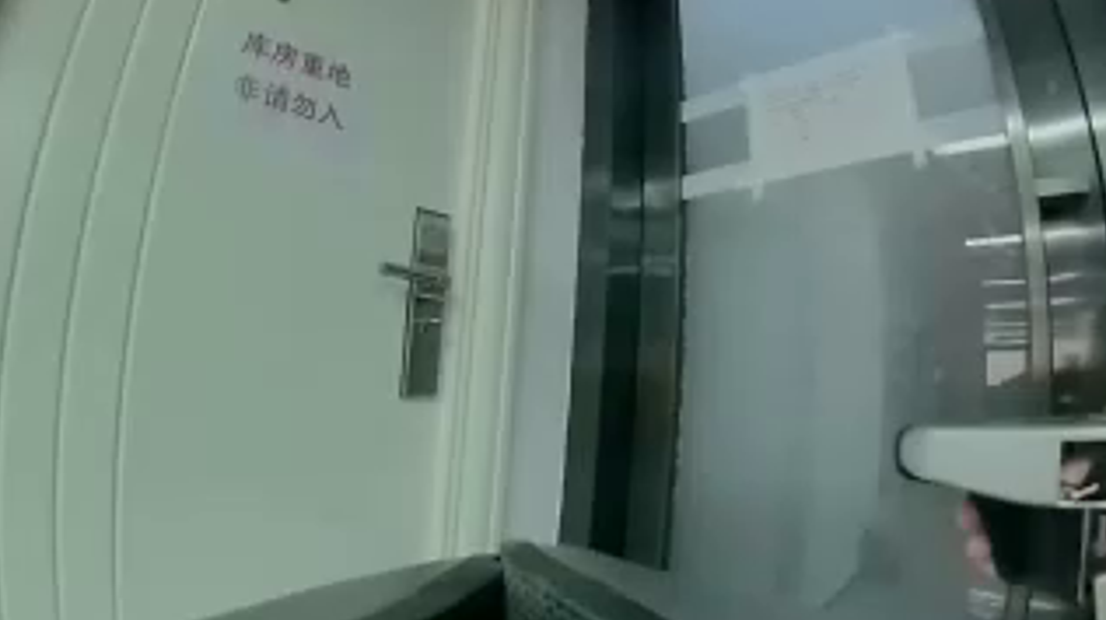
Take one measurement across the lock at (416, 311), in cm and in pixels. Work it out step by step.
True size ≈ 34.4 cm
Edges: (416, 208), (416, 397)
Size in the image = 397 - 208 = 189 px
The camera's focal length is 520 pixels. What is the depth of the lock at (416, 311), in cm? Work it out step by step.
Distance from the camera = focal length * true size / size in the image = 520 * 34.4 / 189 = 94.6 cm
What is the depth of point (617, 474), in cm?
111.7
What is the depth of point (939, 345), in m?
0.73
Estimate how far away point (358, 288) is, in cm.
86.6
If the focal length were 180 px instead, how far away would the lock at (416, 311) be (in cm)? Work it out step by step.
Distance from the camera = focal length * true size / size in the image = 180 * 34.4 / 189 = 32.8 cm
